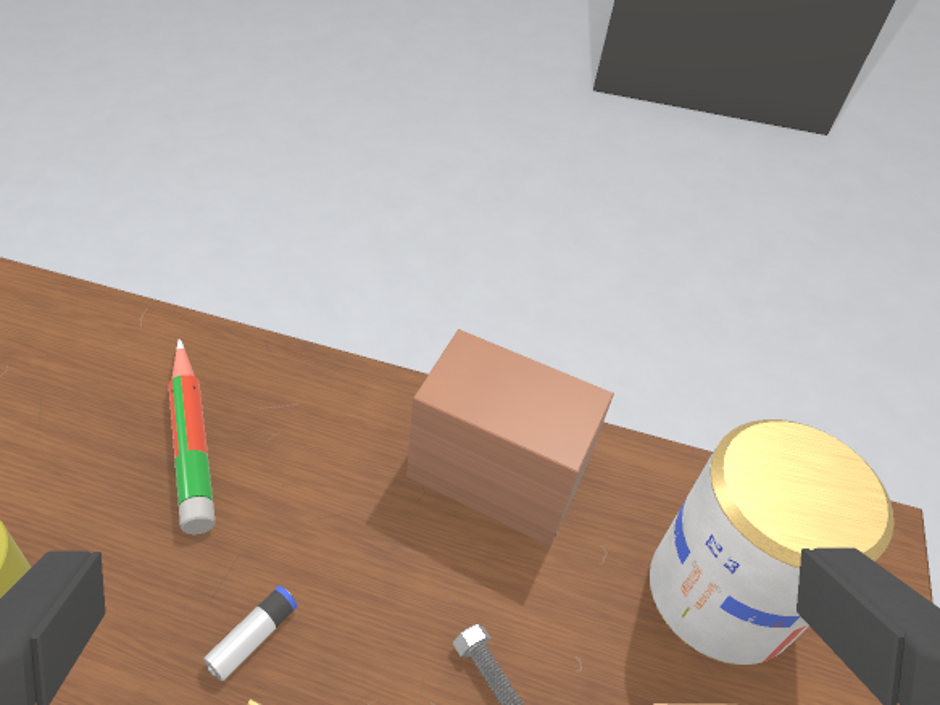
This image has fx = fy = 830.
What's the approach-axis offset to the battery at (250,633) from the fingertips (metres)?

About 0.249 m.

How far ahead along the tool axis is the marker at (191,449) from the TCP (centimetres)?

About 32.6 cm.

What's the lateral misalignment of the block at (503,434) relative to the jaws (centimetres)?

Right 5.0 cm.

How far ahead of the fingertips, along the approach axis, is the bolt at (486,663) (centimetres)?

About 24.3 cm.

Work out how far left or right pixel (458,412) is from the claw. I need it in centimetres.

Right 2.9 cm.

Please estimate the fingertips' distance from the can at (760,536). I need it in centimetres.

About 25.9 cm.

